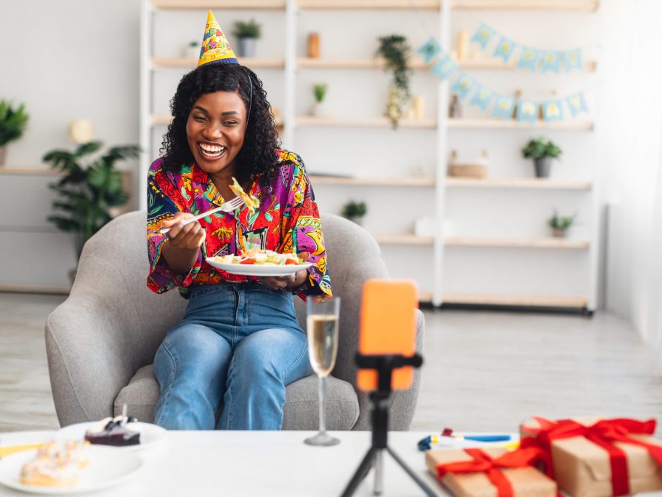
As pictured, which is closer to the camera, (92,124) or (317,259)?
(317,259)

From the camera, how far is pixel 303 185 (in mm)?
1924

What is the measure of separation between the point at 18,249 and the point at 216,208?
456cm

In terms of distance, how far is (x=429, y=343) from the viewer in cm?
408

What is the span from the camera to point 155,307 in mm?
2025

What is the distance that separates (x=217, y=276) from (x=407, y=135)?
391 cm

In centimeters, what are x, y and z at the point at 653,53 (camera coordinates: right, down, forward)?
(196, -118, 450)

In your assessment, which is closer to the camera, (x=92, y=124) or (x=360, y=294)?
(x=360, y=294)

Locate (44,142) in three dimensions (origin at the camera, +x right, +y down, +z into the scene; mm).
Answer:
(-2241, -825, 5850)

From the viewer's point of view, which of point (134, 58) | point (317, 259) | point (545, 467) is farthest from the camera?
point (134, 58)

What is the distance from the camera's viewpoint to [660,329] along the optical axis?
346 centimetres

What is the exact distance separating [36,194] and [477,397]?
3948 mm

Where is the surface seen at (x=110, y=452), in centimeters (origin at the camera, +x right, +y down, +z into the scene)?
(-34, 31, 114)

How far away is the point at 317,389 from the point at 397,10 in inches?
170

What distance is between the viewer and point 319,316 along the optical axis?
108 centimetres

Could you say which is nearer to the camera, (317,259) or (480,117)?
(317,259)

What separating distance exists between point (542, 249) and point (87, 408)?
4398mm

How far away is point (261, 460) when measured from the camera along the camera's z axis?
1.14 meters

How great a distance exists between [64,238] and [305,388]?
4523mm

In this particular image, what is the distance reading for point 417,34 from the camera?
545cm

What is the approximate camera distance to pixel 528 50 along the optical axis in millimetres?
5145

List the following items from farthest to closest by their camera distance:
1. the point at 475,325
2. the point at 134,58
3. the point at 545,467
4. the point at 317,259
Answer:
1. the point at 134,58
2. the point at 475,325
3. the point at 317,259
4. the point at 545,467

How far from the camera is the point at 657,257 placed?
357 centimetres
